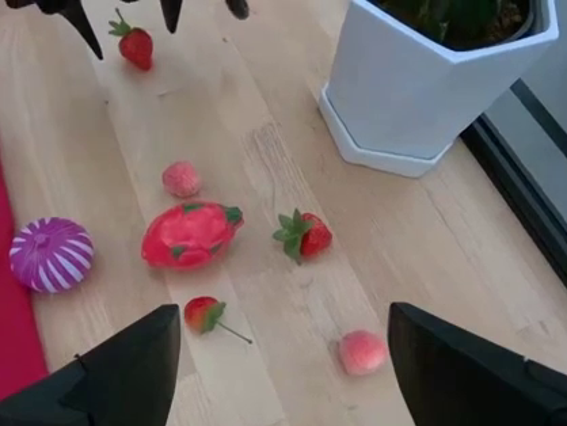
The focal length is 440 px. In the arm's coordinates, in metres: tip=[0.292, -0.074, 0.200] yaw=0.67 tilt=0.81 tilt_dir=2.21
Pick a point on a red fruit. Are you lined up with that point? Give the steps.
Red fruit: pixel (303, 232)
Where the gripper would land if it went straight down: (243, 410)
Gap right in the picture ≈ 0.042 m
Gap up in the picture ≈ 0.122 m
Picture right, in the arm's axes = (cos(yaw), sin(yaw)) = (cos(0.67), sin(0.67)) = (0.784, 0.621)
Picture up, in the arm's axes = (-sin(yaw), cos(yaw)) = (-0.621, 0.784)
Move = gap right * picture right + gap up * picture up = 0.042 * (0.784, 0.621) + 0.122 * (-0.621, 0.784) = (-0.043, 0.122) m
Goal = tip + move = (0.292, -0.074) + (-0.043, 0.122) = (0.249, 0.048) m
Distance to move = sqrt((-0.043)^2 + 0.122^2) = 0.129 m
Lined up (within 0.02 m)? 0.129 >= 0.02, so no
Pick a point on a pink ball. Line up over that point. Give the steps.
Pink ball: pixel (361, 346)
Where the gripper would land if it went straight down: (243, 410)
Gap right in the picture ≈ 0.080 m
Gap up in the picture ≈ 0.040 m
Picture right, in the arm's axes = (cos(yaw), sin(yaw)) = (cos(0.67), sin(0.67)) = (0.784, 0.621)
Picture up, in the arm's axes = (-sin(yaw), cos(yaw)) = (-0.621, 0.784)
Move = gap right * picture right + gap up * picture up = 0.080 * (0.784, 0.621) + 0.040 * (-0.621, 0.784) = (0.038, 0.081) m
Goal = tip + move = (0.292, -0.074) + (0.038, 0.081) = (0.330, 0.007) m
Distance to move = sqrt(0.038^2 + 0.081^2) = 0.089 m
Lined up to begin with (within 0.02 m)? 0.089 >= 0.02, so no
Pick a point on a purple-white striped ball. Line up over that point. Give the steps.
Purple-white striped ball: pixel (53, 248)
Where the gripper would land if it went straight down: (243, 410)
Gap right in the picture ≈ -0.131 m
Gap up in the picture ≈ 0.097 m
Picture right, in the arm's axes = (cos(yaw), sin(yaw)) = (cos(0.67), sin(0.67)) = (0.784, 0.621)
Picture up, in the arm's axes = (-sin(yaw), cos(yaw)) = (-0.621, 0.784)
Move = gap right * picture right + gap up * picture up = -0.131 * (0.784, 0.621) + 0.097 * (-0.621, 0.784) = (-0.163, -0.005) m
Goal = tip + move = (0.292, -0.074) + (-0.163, -0.005) = (0.129, -0.079) m
Distance to move = sqrt((-0.163)^2 + (-0.005)^2) = 0.163 m
Lined up to begin with (within 0.02 m)? 0.163 >= 0.02, so no
